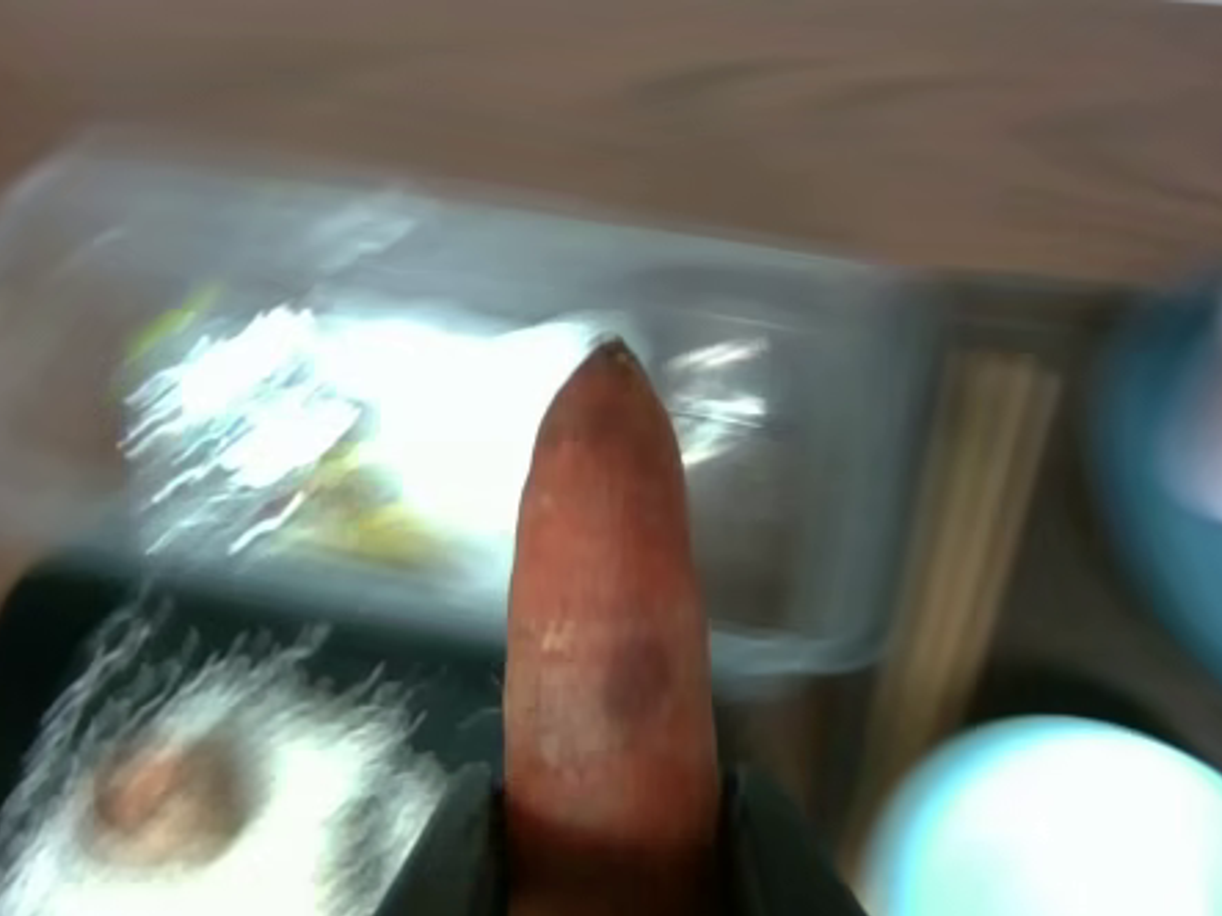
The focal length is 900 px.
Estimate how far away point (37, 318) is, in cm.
40.7
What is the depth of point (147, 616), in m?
0.348
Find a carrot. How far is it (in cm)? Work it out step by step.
Location: (613, 782)
Opposite edges: (508, 669), (707, 669)
Span in the image = 707 - 508 = 199 px
Actual span ≈ 2.0 cm
Distance from the camera = focal length × actual span / span in the image = 900 × 2.0 / 199 = 9.0 cm
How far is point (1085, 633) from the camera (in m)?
0.325
